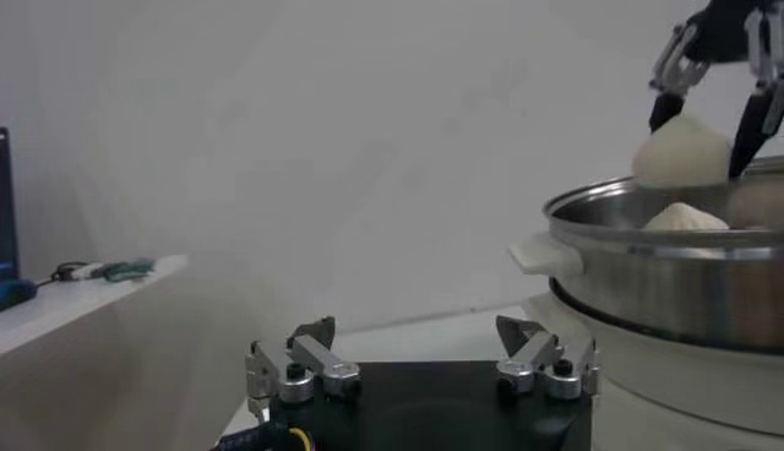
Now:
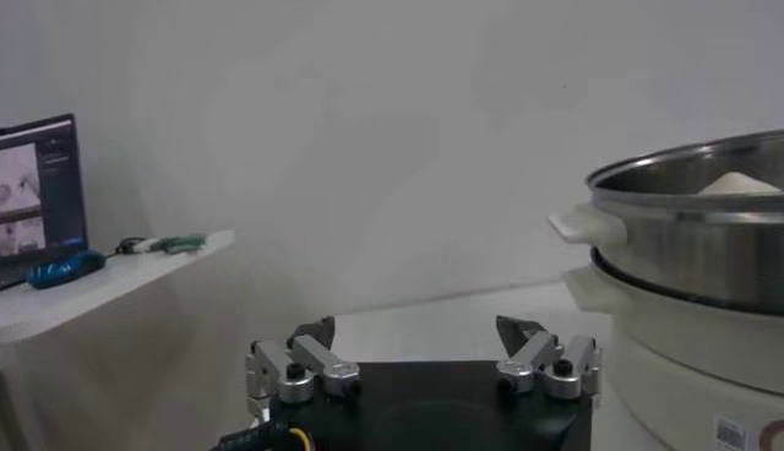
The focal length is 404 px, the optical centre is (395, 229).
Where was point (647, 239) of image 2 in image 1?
[602, 271]
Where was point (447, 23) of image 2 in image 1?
[409, 50]
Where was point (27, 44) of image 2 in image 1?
out of view
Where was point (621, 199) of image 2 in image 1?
[577, 230]
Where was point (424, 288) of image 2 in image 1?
[386, 313]
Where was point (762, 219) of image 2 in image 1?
[709, 255]
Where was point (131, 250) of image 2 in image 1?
[69, 277]
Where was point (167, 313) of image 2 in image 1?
[109, 343]
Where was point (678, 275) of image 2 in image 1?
[632, 307]
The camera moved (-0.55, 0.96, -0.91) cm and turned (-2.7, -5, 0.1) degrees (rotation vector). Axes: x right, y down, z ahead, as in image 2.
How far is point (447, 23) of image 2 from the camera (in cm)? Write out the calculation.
Same point in image 1: (409, 50)
Lens distortion: small
Corrected for the turn = (409, 50) rotated by (2.7, 5, -0.1) degrees = (445, 25)
Disparity in x = 445 - 447 = -2 px, too small to triangulate
Depth by eye ≈ 64.2 cm
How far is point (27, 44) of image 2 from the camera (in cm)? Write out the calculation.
Same point in image 1: out of view, so can't triangulate
Depth by eye ≈ 73.5 cm
